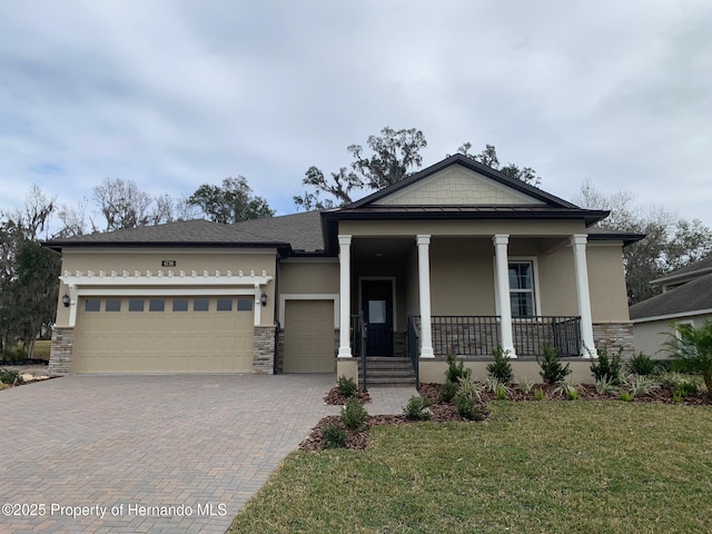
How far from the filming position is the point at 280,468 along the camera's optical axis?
14.5 ft

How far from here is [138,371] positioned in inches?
465

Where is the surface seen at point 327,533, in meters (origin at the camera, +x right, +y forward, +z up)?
(-0.20, 3.09, -1.91)

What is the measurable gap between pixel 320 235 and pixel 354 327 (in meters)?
4.42

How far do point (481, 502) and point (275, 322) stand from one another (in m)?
9.23

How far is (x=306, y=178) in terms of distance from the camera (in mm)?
30016

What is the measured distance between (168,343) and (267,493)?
9278 mm

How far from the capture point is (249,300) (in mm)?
12203

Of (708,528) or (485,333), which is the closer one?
(708,528)

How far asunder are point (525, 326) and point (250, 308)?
7.38m

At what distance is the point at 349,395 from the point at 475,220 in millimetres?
5005

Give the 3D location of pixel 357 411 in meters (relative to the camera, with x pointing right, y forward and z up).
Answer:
(0.02, 5.82, -1.94)

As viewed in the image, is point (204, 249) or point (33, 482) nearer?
point (33, 482)

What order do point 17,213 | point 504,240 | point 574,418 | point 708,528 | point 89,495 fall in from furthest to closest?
1. point 17,213
2. point 504,240
3. point 574,418
4. point 89,495
5. point 708,528

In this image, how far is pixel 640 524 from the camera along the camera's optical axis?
320 centimetres

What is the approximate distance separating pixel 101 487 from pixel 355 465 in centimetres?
238

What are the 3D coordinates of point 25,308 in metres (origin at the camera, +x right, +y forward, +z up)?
(-14.37, 18.78, -1.81)

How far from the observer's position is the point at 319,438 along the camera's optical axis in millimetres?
5496

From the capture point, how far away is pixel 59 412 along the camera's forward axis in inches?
286

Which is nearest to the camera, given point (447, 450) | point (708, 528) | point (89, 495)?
point (708, 528)

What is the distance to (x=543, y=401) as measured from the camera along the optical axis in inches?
293

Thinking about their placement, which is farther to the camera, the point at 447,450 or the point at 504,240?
the point at 504,240

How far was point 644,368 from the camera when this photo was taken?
8.79 meters
